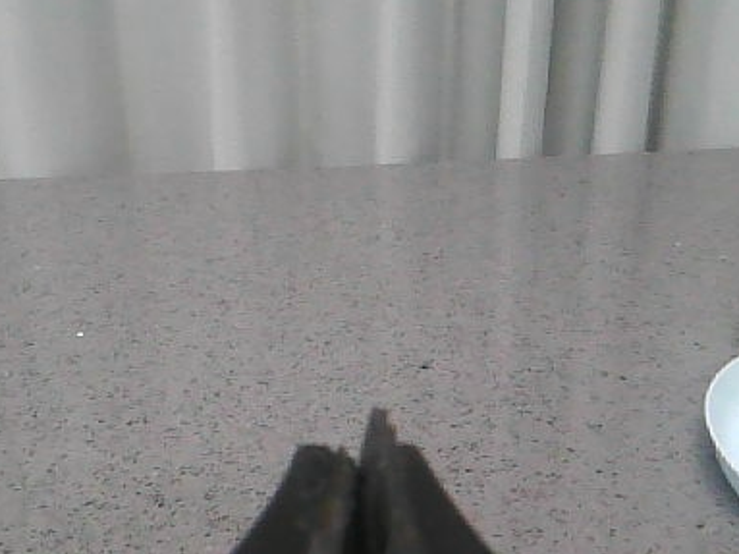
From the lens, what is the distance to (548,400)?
451mm

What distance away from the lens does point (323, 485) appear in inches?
4.17

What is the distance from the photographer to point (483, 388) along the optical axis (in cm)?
46.1

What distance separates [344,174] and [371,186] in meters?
0.036

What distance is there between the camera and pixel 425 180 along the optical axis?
75.9 centimetres

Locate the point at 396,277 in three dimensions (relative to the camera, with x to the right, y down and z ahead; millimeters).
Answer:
(17, 0, 586)

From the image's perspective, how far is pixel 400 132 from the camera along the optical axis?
788 mm

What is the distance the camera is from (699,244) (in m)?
0.632

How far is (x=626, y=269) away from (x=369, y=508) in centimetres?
51.0

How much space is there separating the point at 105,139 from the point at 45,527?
46.4 cm

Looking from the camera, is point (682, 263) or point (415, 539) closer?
point (415, 539)

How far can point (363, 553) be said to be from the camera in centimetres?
10.5

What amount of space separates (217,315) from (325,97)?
307 mm

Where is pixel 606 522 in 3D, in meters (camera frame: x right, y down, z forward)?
(0.093, 0.096, 0.371)

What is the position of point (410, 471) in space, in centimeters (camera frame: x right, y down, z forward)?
(0.5, 2.3, 11.0)

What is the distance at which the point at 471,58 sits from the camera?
78.9cm

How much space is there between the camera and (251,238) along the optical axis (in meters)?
0.645

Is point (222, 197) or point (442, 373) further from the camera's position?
point (222, 197)

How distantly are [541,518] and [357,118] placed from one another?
483mm

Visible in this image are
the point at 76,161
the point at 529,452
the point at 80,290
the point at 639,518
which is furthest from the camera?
the point at 76,161

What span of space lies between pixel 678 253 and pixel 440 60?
0.274 meters

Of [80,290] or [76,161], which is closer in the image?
[80,290]

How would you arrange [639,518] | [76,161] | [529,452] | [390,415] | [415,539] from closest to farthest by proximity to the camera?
[415,539]
[639,518]
[529,452]
[390,415]
[76,161]
